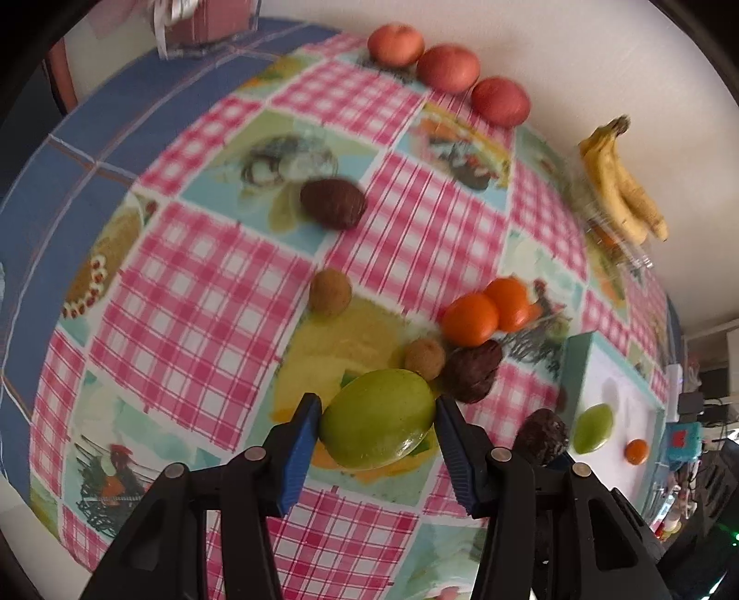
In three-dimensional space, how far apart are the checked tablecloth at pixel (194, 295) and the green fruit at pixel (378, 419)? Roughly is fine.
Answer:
13cm
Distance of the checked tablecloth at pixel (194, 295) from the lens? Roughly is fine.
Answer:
14cm
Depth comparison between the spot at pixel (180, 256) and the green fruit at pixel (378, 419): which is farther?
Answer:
the spot at pixel (180, 256)
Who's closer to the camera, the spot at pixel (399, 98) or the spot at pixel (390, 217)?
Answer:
the spot at pixel (390, 217)
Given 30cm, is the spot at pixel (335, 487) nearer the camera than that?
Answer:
yes
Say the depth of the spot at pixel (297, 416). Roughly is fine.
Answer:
10cm
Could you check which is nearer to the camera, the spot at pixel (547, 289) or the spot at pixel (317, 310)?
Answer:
the spot at pixel (317, 310)
